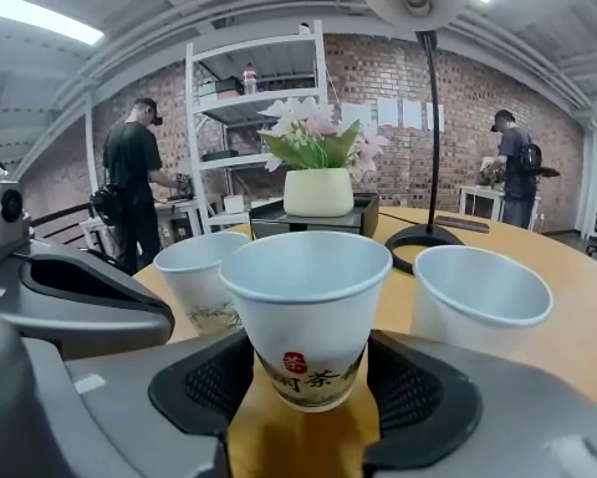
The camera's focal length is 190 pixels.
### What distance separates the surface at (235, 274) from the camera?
82 millimeters

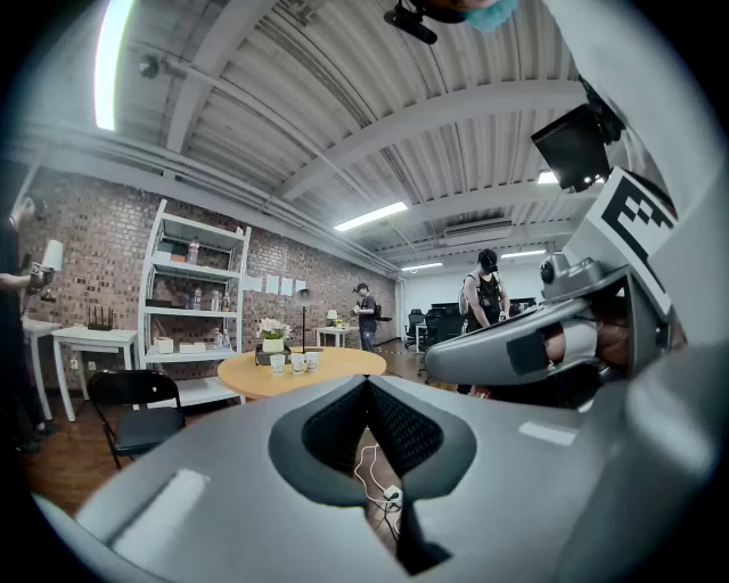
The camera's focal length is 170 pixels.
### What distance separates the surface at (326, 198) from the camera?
2649 millimeters

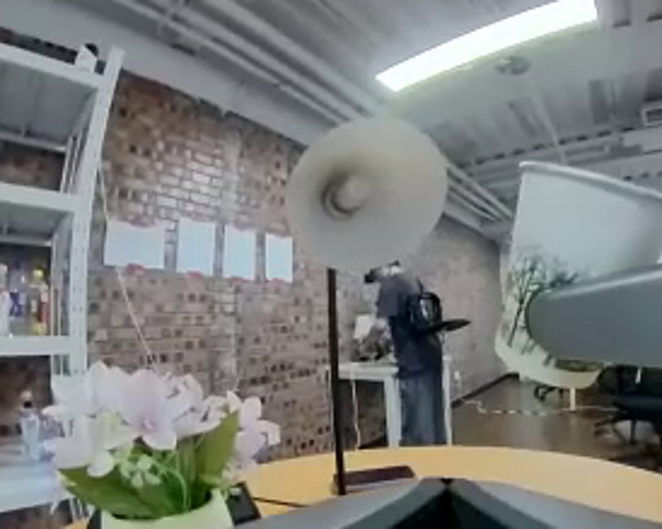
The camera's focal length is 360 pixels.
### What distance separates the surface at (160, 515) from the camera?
256 millimeters

